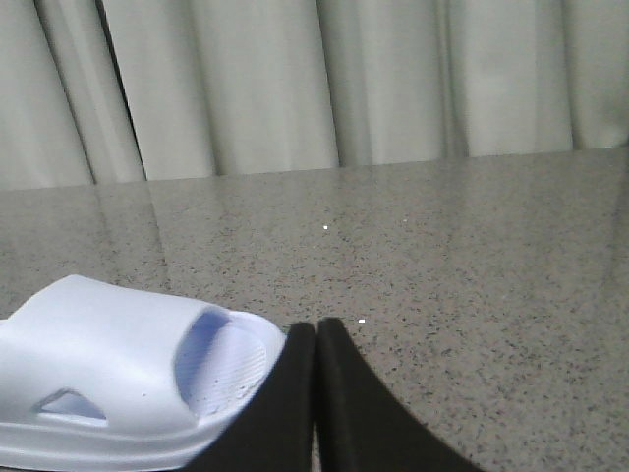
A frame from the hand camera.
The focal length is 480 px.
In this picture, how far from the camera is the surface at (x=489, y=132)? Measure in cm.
Approx. 60.6 centimeters
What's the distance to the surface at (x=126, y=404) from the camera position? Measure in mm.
Approx. 199 millimeters
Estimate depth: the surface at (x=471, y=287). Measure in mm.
Approx. 321 millimeters
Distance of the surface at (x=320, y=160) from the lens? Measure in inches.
Approx. 24.8 inches
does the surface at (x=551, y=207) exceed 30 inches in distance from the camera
No
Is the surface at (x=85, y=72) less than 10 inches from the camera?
No
